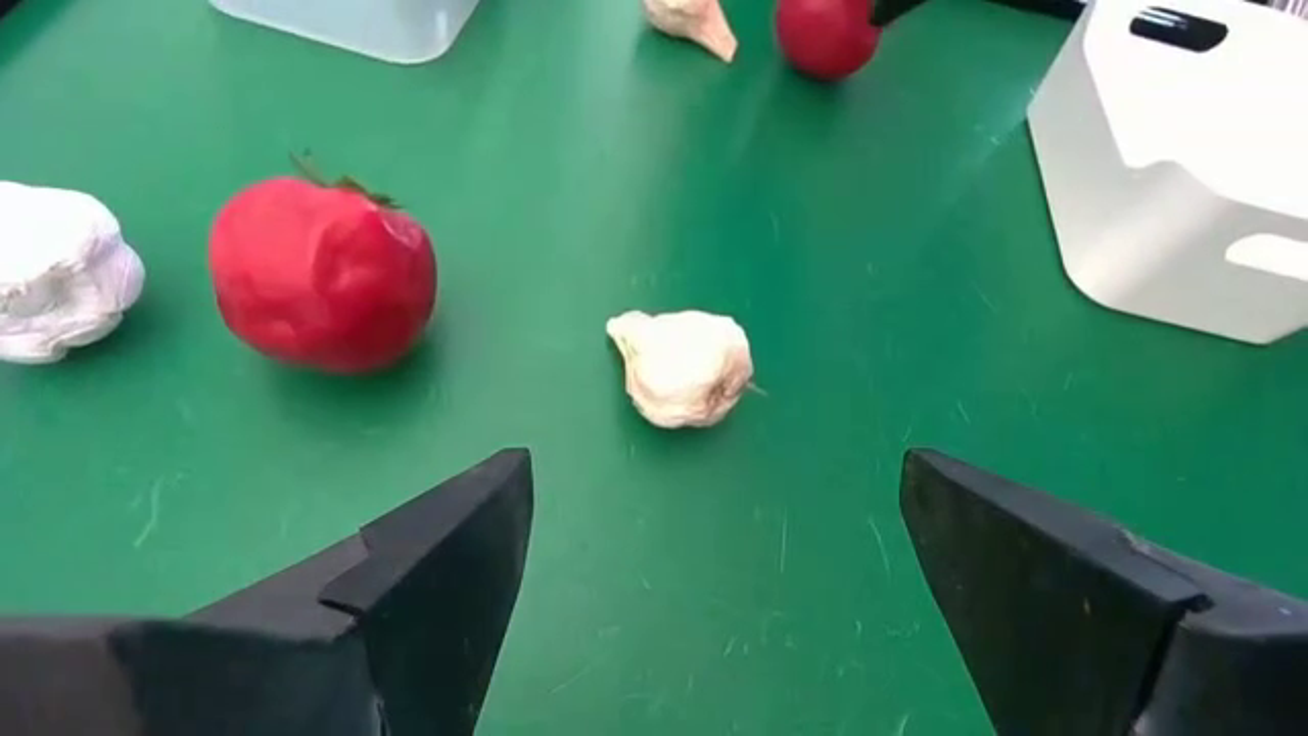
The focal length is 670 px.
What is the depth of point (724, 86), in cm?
38.4
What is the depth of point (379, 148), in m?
0.307
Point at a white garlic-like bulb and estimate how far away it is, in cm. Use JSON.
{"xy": [683, 348], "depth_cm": 23.2}
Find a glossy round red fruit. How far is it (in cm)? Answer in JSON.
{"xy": [319, 256], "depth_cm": 19.7}
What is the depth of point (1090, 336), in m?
0.335
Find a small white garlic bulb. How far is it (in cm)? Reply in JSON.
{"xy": [702, 29], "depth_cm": 38.7}
